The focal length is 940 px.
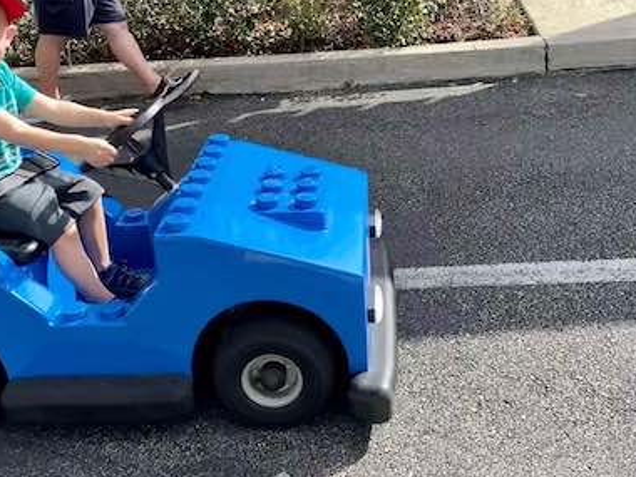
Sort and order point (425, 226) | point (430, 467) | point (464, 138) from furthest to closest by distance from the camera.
point (464, 138), point (425, 226), point (430, 467)

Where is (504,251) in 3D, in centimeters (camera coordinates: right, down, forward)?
(71, 5, 358)

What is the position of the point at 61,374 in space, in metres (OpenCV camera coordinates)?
(-0.72, 0.38, 2.60)

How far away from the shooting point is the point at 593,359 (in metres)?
2.89

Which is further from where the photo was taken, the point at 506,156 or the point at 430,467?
the point at 506,156

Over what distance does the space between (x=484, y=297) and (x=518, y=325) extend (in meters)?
0.21

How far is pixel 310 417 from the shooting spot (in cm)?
266

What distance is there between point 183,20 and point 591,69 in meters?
2.46

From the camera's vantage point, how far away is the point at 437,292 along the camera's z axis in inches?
131

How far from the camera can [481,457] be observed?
8.24 ft

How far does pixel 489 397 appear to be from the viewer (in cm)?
275

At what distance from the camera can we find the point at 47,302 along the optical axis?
261cm

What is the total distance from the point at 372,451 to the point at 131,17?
400cm

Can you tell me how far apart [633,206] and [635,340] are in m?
1.02

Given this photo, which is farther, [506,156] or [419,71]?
[419,71]

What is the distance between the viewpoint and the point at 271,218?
2.59m

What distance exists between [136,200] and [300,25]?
1.97m

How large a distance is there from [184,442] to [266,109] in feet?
9.68

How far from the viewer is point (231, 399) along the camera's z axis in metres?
2.63

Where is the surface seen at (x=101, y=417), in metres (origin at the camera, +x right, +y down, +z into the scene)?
(-0.60, 0.50, 2.59)

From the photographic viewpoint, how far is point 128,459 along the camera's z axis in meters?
2.60

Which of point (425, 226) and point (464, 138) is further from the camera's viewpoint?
point (464, 138)

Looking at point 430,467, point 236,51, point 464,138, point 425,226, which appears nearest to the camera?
point 430,467
